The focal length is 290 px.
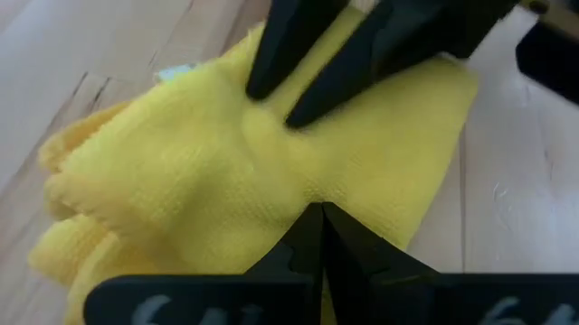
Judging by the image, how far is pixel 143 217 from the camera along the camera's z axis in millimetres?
84

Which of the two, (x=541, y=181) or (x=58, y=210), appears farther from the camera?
(x=541, y=181)

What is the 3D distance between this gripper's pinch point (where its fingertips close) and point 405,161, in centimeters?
4.0

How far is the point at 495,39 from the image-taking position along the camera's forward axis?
154 millimetres

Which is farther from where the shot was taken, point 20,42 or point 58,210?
point 20,42

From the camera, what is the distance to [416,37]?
9.3 centimetres

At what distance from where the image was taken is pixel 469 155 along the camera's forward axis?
0.412 ft

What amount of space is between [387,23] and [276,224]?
7.3 cm

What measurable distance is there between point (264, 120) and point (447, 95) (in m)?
0.078

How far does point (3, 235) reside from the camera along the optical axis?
96 millimetres

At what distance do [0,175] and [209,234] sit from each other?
8.0cm

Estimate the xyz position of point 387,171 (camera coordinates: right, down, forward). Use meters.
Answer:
(0.037, 0.002, 0.112)

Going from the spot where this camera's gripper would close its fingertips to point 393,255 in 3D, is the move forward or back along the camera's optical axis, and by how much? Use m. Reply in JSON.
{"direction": "back", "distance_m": 0.044}

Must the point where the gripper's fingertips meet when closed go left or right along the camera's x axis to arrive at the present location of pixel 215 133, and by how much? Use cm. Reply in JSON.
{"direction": "left", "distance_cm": 3.6}

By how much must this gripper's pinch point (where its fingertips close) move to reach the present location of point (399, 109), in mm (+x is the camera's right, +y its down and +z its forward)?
(34, -42, 9)

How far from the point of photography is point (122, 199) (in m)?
0.082

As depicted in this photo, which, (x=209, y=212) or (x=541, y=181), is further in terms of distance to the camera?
(x=541, y=181)

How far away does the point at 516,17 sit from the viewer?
162 mm

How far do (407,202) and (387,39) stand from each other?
0.189 ft

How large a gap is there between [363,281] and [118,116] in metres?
0.086

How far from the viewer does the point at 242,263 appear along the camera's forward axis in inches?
3.78

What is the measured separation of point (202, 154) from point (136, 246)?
3.4 cm

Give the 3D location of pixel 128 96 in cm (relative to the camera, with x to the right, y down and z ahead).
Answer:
(-6.8, -2.9, 12.0)

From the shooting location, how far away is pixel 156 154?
89 millimetres

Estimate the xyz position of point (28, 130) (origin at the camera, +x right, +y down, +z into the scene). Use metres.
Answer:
(-0.101, -0.014, 0.111)
